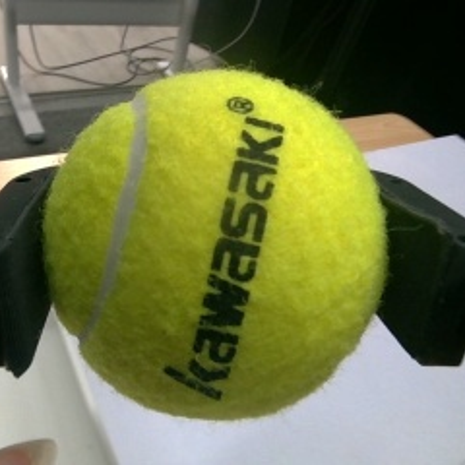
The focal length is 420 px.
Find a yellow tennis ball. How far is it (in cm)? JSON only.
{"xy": [216, 237], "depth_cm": 6.8}
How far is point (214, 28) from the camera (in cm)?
200.7
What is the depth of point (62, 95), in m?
1.77
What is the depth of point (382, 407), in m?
0.28
